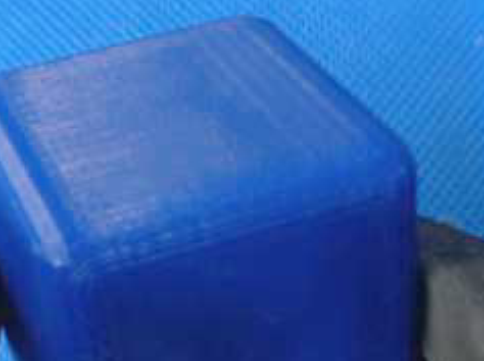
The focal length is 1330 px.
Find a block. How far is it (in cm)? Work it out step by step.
Location: (195, 272)
Edges: (19, 320), (417, 222)
Span in the image = sqrt((417 - 19)**2 + (320 - 222)**2) = 410 px
Real span ~ 3.9 cm
Distance = focal length * real span / span in the image = 1330 * 3.9 / 410 = 12.7 cm
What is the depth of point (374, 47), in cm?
19.4
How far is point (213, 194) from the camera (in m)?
0.118
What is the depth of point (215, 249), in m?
0.117
